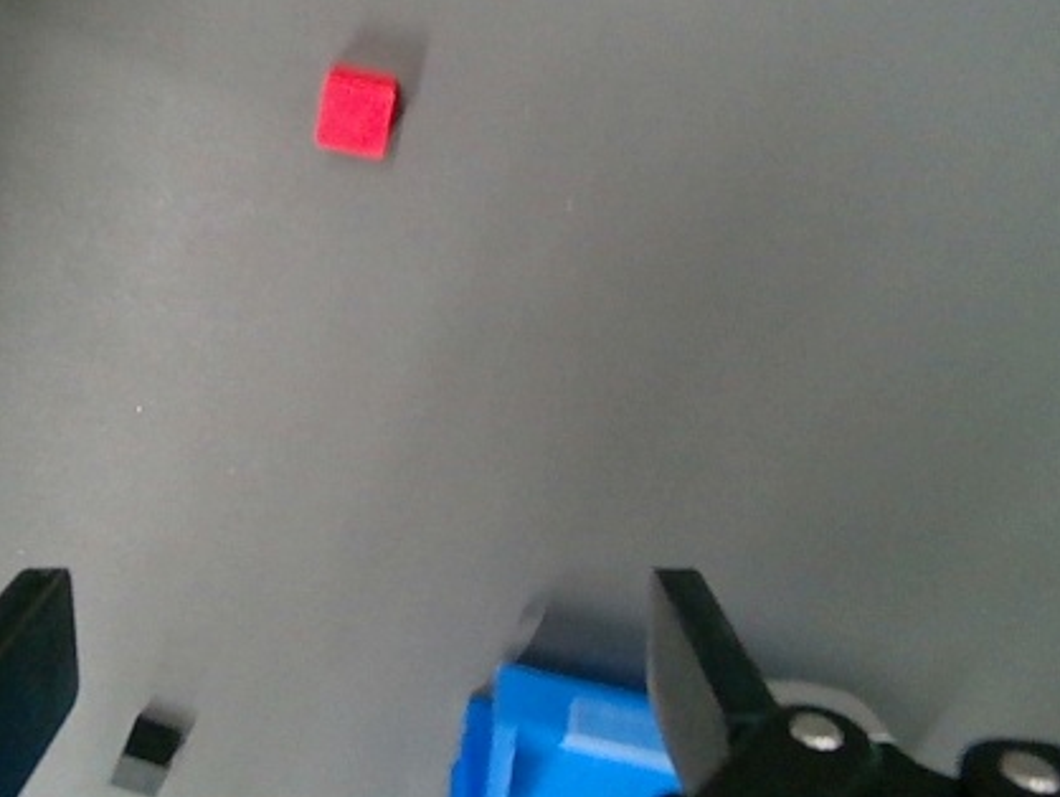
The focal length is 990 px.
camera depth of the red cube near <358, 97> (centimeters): 49
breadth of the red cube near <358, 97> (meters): 0.04
